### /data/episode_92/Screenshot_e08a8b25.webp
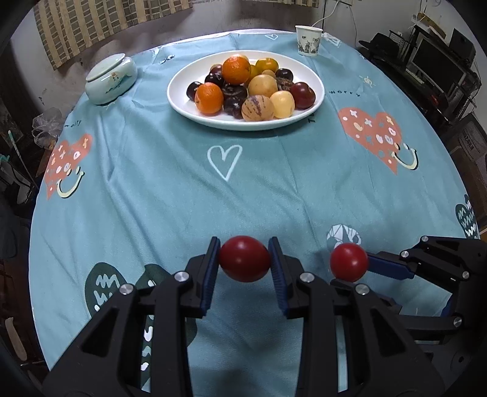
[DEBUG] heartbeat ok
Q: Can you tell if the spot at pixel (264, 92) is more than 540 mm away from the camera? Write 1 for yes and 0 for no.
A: 0
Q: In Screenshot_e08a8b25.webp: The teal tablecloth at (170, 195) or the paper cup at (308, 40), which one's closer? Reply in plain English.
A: Going with the teal tablecloth.
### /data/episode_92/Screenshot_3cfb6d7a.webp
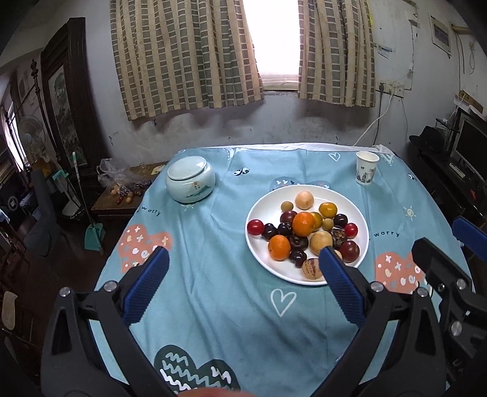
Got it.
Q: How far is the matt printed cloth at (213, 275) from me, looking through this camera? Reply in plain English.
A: The camera is 319 mm from the matt printed cloth at (213, 275).
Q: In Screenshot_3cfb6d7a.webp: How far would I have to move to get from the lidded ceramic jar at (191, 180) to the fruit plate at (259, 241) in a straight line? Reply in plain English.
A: approx 220 mm
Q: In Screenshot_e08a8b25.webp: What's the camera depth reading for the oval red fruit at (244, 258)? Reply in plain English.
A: 102 mm or so.
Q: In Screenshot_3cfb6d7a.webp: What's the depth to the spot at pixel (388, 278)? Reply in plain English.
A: Somewhere near 252 mm.
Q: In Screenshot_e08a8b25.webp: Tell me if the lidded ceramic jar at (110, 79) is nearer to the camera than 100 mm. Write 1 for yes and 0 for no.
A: 0
